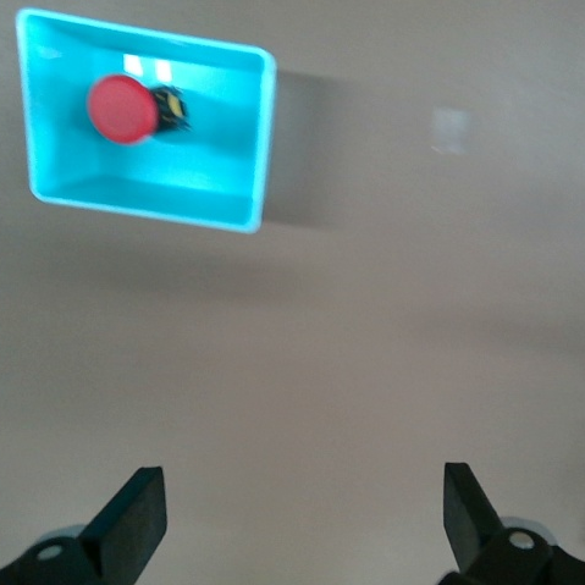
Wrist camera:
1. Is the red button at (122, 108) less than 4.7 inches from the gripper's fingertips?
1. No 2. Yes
1
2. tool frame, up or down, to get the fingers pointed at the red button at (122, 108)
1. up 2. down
1
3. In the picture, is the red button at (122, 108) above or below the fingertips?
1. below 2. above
2
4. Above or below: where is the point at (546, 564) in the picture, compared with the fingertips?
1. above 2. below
2
